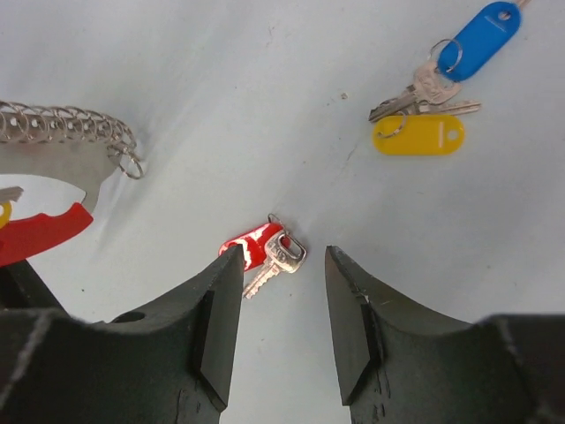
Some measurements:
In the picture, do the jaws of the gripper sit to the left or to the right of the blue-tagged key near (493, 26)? left
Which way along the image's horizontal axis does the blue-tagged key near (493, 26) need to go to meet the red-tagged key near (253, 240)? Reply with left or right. left
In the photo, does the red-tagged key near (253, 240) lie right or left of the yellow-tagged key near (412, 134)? left
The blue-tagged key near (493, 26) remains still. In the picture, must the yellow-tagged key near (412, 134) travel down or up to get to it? up
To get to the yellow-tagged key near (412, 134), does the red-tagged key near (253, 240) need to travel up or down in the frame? up
